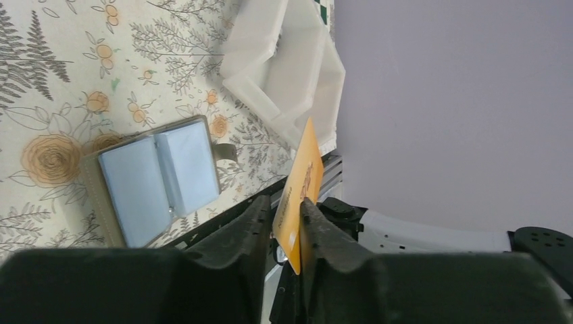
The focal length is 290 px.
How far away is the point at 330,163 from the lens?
755 mm

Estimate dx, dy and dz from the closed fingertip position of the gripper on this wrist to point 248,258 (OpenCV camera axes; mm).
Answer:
(-7, 4, -77)

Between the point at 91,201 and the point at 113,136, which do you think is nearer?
the point at 91,201

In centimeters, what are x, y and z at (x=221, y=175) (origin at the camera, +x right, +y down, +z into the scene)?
(-8.8, 1.4, 38.6)

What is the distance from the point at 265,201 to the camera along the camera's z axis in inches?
5.31

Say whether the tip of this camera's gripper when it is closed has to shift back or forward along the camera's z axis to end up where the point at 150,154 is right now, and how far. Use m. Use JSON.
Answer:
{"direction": "forward", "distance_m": 0.124}

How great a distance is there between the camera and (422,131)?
0.707 meters

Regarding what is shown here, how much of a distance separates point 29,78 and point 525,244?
1.684 ft

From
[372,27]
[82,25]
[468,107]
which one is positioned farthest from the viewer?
[372,27]

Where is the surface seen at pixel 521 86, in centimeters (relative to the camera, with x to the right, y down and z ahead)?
(48.4, -16.2, 59.3)

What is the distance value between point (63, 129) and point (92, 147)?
0.025m

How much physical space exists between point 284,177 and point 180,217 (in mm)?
253

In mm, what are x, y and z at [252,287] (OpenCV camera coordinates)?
(-9, 31, 75)

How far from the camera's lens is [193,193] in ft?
1.067

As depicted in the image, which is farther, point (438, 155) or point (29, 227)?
point (438, 155)

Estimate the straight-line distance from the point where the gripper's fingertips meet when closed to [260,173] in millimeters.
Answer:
323

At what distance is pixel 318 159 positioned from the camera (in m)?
0.205

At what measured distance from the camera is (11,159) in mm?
197

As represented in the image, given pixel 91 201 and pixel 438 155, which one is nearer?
pixel 91 201

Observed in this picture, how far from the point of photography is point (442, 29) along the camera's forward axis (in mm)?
633

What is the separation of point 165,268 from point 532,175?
80.5 centimetres

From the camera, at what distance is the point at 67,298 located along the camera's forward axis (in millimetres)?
31

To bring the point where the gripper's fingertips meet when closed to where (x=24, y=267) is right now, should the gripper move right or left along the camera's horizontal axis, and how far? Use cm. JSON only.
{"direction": "left", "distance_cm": 2.8}

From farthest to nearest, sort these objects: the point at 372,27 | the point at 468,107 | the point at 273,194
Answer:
the point at 372,27
the point at 468,107
the point at 273,194

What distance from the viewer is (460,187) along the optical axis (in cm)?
70.0

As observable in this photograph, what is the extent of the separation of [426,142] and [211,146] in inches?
22.10
